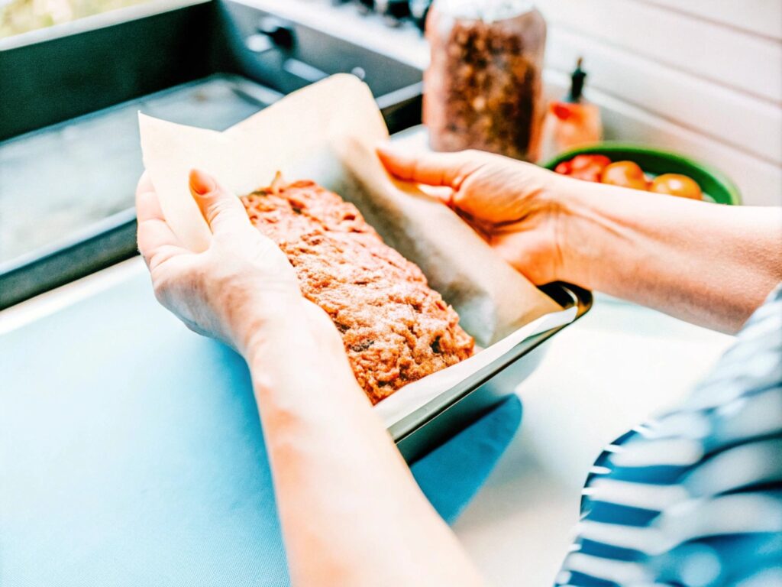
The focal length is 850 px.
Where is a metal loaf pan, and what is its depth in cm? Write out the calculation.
Position in the image: (481, 386)
Endpoints: (402, 453), (590, 292)
Size in the image = √((590 - 402)² + (453 - 292)²) = 248 px
Physical size ≈ 14.4 cm
Depth = focal length × physical size / size in the image = 850 × 14.4 / 248 = 49.4 cm
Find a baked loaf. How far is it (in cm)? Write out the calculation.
Position in the image: (360, 287)
Endpoints: (271, 187), (437, 370)
Size in the image = √((437 - 271)² + (370 - 187)²) = 247 px
Physical size ≈ 15.7 cm
Depth = focal length × physical size / size in the image = 850 × 15.7 / 247 = 54.0 cm
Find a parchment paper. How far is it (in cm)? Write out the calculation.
Position in the image: (355, 174)
Endpoints: (139, 115), (571, 319)
Size in the image = √((571 - 139)² + (319 - 115)²) = 478 px
Physical size ≈ 33.2 cm
Depth = focal length × physical size / size in the image = 850 × 33.2 / 478 = 59.0 cm
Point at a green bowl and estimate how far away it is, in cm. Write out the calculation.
Position in the image: (662, 166)
Endpoints: (548, 161), (738, 188)
Size in the image = √((738 - 548)² + (188 - 161)²) = 192 px
Physical size ≈ 15.1 cm
Depth = focal length × physical size / size in the image = 850 × 15.1 / 192 = 66.8 cm
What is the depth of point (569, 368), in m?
0.587
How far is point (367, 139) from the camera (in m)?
0.623
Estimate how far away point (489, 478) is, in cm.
52.1
